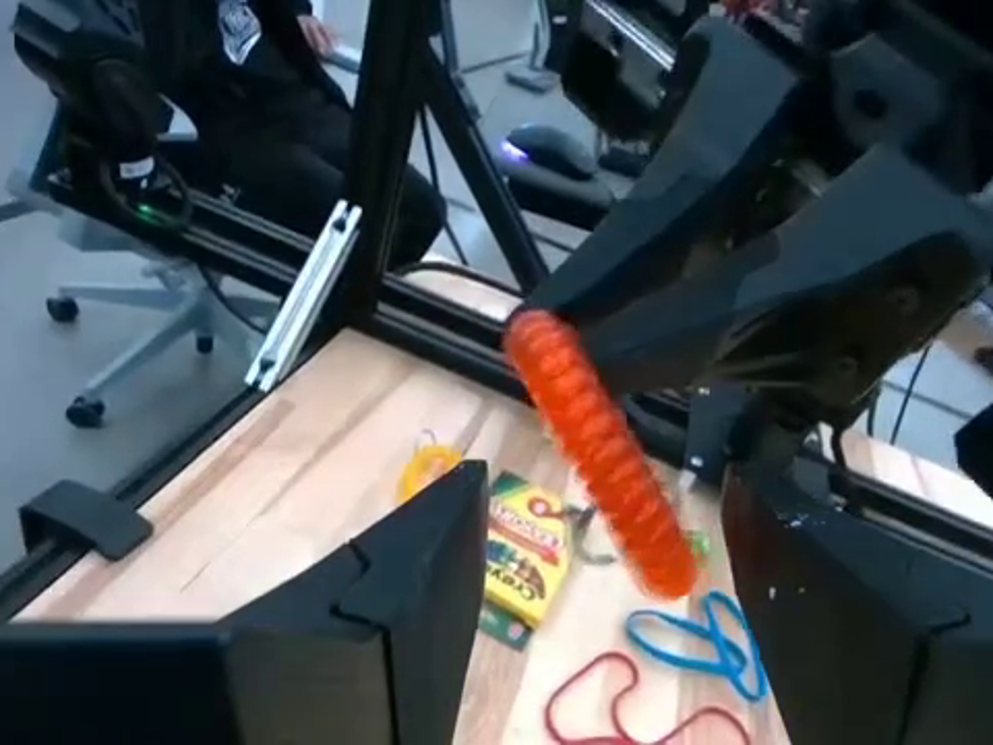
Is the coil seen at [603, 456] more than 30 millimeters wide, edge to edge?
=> No
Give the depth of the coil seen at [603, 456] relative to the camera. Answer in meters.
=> The camera is 0.102 meters from the coil seen at [603, 456].
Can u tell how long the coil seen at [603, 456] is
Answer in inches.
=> Maybe 2.1 inches.
